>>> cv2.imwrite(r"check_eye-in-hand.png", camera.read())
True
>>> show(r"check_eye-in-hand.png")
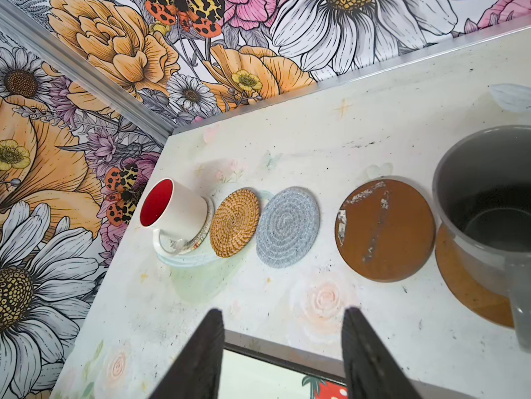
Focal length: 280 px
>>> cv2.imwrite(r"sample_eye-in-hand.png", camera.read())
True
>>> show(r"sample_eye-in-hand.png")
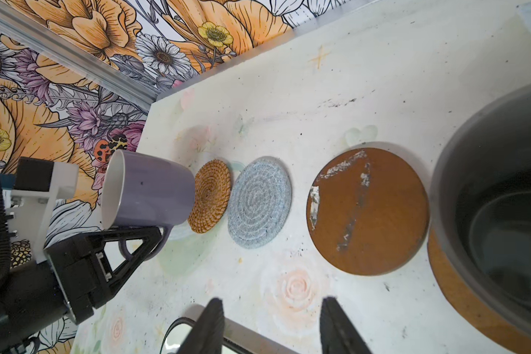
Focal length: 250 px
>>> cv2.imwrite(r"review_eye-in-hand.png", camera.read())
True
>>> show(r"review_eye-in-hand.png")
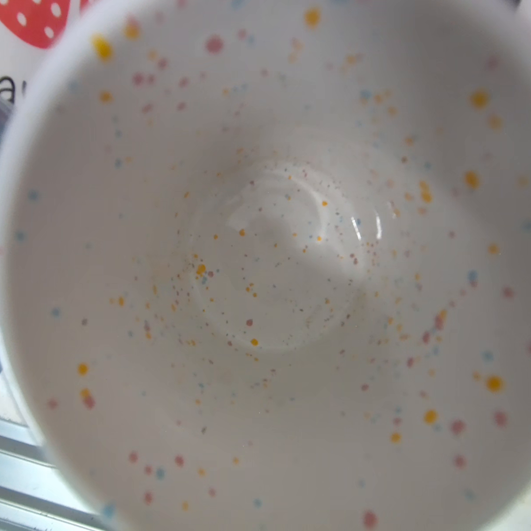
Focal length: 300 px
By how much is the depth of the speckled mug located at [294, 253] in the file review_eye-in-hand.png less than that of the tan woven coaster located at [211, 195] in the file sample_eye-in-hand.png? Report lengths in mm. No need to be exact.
258 mm

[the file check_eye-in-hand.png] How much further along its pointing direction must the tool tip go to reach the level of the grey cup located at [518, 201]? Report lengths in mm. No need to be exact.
around 136 mm

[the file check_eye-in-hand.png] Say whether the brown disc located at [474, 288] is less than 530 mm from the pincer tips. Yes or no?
yes

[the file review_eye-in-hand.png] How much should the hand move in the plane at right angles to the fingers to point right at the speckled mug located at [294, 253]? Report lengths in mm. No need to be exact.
20 mm to the right, then 41 mm up

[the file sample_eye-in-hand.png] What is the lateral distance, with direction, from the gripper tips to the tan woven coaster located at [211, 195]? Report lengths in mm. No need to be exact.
88 mm to the left

